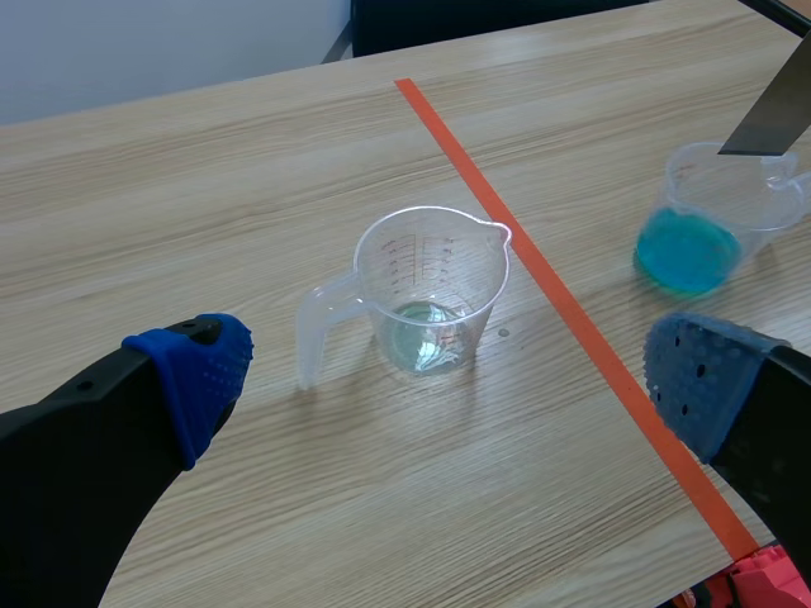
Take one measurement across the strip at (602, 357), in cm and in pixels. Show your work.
Physical size: about 52.6 cm
Edges: (399, 80), (747, 554)
Apparent size = sqrt((747 - 399)^2 + (554 - 80)^2) = 588 px
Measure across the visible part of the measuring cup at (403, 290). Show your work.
Physical size: about 11.0 cm
Edges: (394, 213), (413, 373)
Apparent size = sqrt((413 - 394)^2 + (373 - 213)^2) = 161 px
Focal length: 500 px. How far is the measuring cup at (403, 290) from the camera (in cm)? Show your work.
Depth = focal length * physical size / apparent size = 500 * 11.0 / 161 = 34.2 cm
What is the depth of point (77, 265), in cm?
39.7
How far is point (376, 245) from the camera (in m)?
0.328
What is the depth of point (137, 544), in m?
0.286
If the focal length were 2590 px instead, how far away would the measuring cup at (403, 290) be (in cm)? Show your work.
Depth = focal length * physical size / apparent size = 2590 * 11.0 / 161 = 177.0 cm
